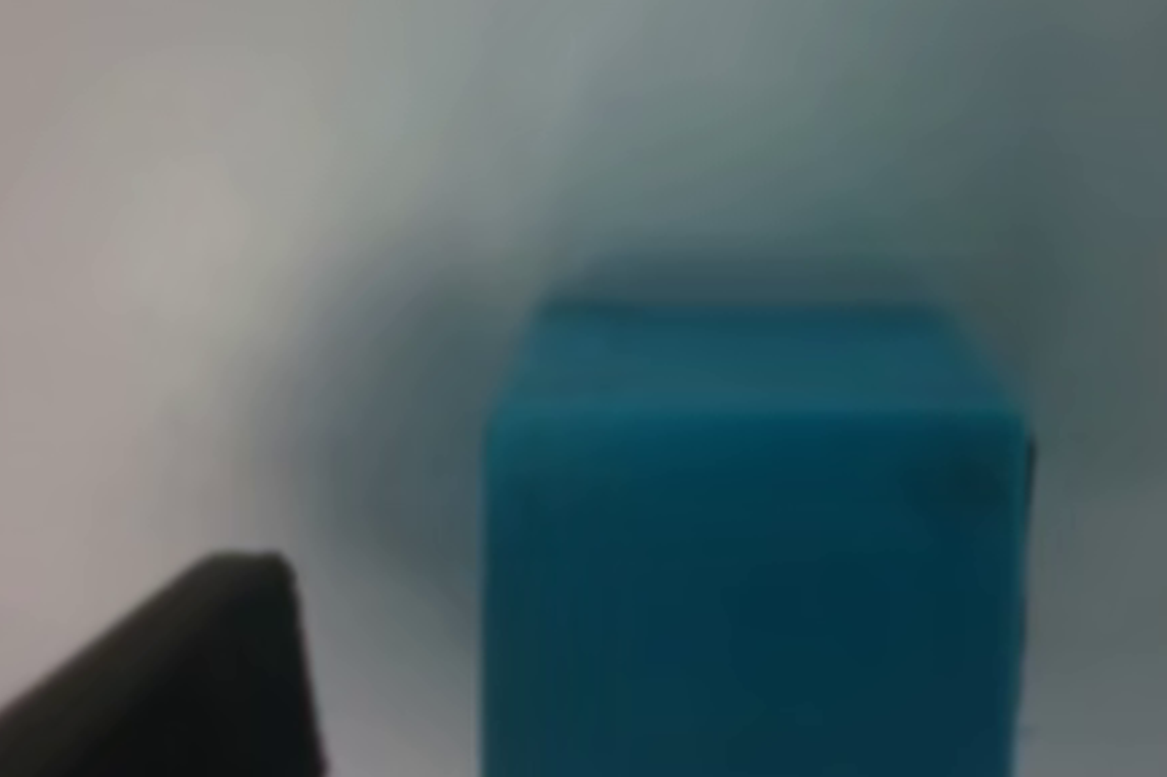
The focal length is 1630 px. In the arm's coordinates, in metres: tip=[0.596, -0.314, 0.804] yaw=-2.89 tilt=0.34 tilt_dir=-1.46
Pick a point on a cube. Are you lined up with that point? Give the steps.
Cube: pixel (748, 590)
Where the gripper would land: (854, 608)
Offset right in the image: about -0.007 m
Offset up in the image: about 0.003 m
Image right, in the arm's axes = (cos(yaw), sin(yaw)) = (cos(-2.89), sin(-2.89)) = (-0.969, -0.249)
Image up, in the arm's axes = (-sin(yaw), cos(yaw)) = (0.249, -0.969)
Move = offset right * image right + offset up * image up = -0.007 * (-0.969, -0.249) + 0.003 * (0.249, -0.969) = (0.008, -0.001) m
Target = tip + move = (0.596, -0.314) + (0.008, -0.001) = (0.604, -0.315) m
Length of the move = sqrt(0.008^2 + (-0.001)^2) = 0.008 m
Lined up (within 0.02 m)? 0.008 < 0.02, so yes
